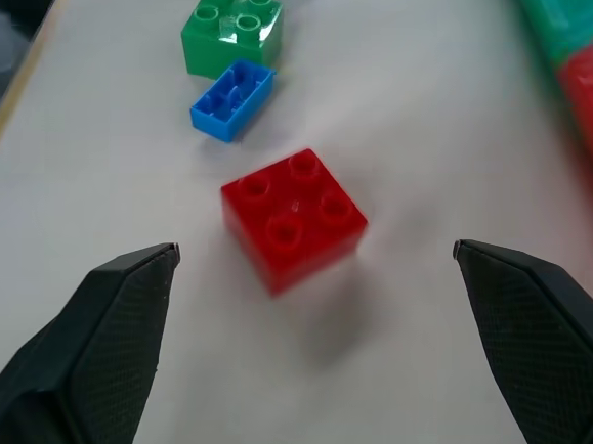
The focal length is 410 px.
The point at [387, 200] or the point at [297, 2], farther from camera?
point at [297, 2]
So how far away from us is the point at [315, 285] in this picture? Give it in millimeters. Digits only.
131
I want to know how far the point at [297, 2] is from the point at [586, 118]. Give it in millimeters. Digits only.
143
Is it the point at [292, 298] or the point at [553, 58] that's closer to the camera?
point at [292, 298]
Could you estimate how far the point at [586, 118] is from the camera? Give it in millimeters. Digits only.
142
